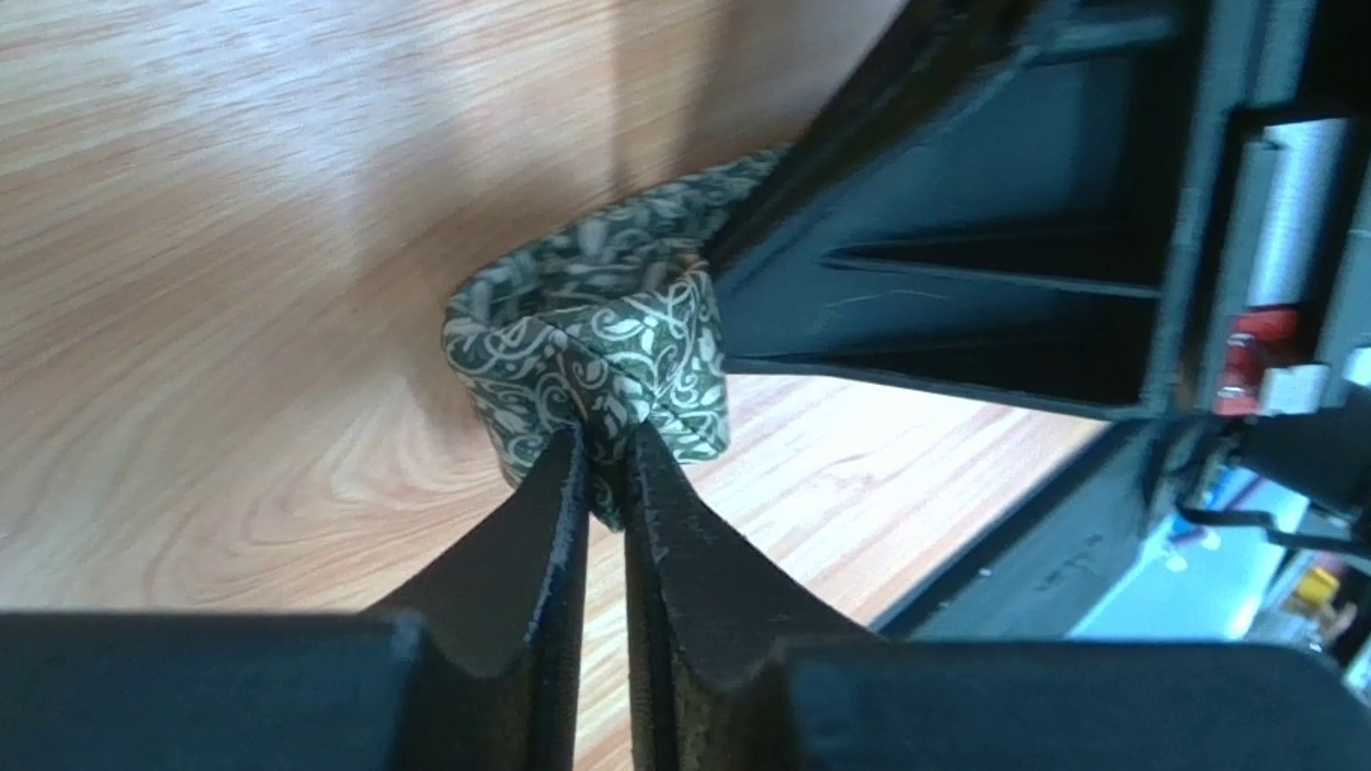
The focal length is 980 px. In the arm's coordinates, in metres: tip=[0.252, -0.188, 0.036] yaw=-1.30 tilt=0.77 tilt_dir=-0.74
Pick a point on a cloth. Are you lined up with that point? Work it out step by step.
Cloth: pixel (581, 319)
Where the gripper would land if it went straight down: (497, 360)
Offset right in the picture ≈ -0.003 m
Offset up in the picture ≈ 0.020 m
Picture right, in the arm's axes = (cos(yaw), sin(yaw)) = (cos(-1.30), sin(-1.30)) = (0.267, -0.964)
Picture up, in the arm's axes = (-sin(yaw), cos(yaw)) = (0.964, 0.267)
Move = offset right × picture right + offset up × picture up = -0.003 × (0.267, -0.964) + 0.020 × (0.964, 0.267) = (0.018, 0.008) m
Goal = tip + move = (0.252, -0.188) + (0.018, 0.008) = (0.270, -0.180) m
Length of the move = √(0.018² + 0.008²) = 0.01970 m
Lined up (within 0.02 m)? 0.01970 < 0.02, so yes
